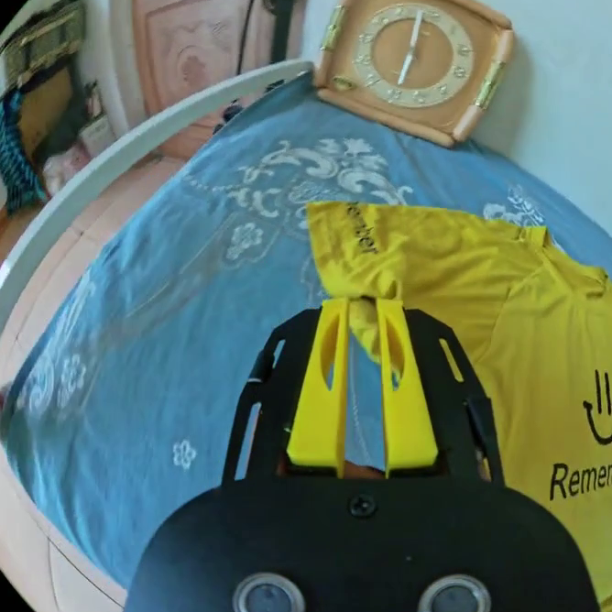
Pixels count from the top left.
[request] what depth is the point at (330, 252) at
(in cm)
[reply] 37.4 cm.
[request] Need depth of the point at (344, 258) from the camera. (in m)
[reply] 0.365 m.
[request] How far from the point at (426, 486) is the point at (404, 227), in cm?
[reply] 41.4 cm.
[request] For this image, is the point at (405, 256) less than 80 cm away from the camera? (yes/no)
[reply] Yes.
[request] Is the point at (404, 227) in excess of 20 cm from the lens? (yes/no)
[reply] Yes.
